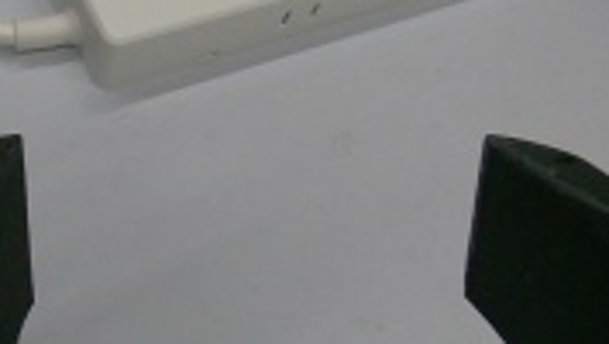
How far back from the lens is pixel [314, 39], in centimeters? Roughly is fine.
~28 centimeters
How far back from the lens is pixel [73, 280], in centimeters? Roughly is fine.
~21 centimeters
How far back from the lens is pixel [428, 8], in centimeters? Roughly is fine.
~31 centimeters
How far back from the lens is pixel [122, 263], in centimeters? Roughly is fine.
~21 centimeters
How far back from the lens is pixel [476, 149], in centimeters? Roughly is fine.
~28 centimeters
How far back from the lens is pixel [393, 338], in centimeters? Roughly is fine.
~23 centimeters
